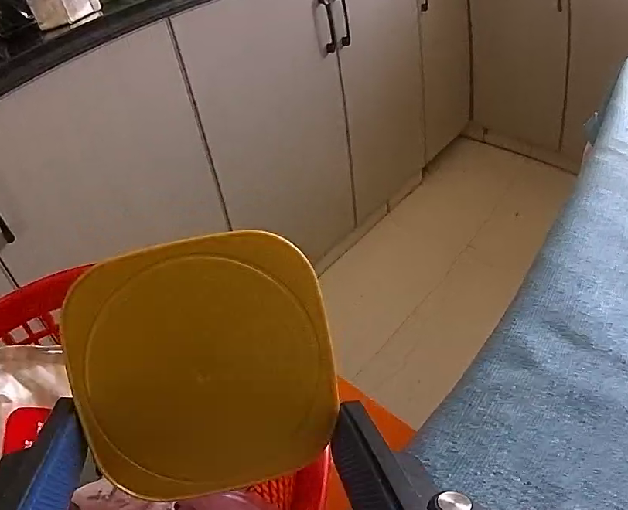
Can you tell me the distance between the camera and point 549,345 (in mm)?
159

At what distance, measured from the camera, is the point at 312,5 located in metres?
0.852

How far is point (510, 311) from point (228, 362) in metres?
0.122

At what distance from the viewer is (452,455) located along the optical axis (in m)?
0.132

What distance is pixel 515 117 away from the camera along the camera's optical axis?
1.522 meters

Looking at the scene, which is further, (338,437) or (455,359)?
(455,359)

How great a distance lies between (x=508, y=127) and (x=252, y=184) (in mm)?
1106

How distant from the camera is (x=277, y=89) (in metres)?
0.861

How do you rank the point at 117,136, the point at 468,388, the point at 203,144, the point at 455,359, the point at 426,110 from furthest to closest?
1. the point at 426,110
2. the point at 455,359
3. the point at 203,144
4. the point at 117,136
5. the point at 468,388

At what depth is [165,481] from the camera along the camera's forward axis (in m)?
0.099

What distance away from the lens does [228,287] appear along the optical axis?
100mm

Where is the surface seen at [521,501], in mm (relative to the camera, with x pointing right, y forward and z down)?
(66, 118, 70)

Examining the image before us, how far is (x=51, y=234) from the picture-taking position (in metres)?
0.607

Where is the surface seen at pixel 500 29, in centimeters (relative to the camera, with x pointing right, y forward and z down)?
(64.6, 135.1, -72.6)

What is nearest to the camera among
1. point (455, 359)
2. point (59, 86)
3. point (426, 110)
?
point (59, 86)

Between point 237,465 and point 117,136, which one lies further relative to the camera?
point 117,136

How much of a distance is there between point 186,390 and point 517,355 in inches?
4.64

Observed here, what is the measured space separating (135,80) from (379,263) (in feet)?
2.641

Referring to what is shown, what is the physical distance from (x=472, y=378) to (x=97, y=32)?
620 mm

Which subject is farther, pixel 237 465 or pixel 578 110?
pixel 578 110

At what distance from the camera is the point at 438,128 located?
1473 mm

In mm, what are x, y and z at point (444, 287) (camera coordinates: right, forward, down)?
(332, 1169, 78)

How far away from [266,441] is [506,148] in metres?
1.737
